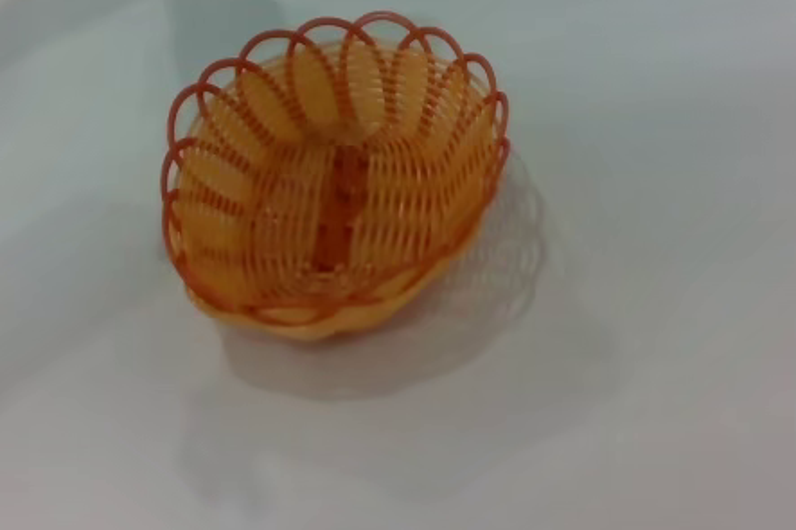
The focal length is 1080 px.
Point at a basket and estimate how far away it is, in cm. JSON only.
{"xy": [331, 175], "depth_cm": 48.1}
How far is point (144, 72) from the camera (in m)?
0.570
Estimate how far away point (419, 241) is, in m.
0.425
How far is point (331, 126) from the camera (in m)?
0.500
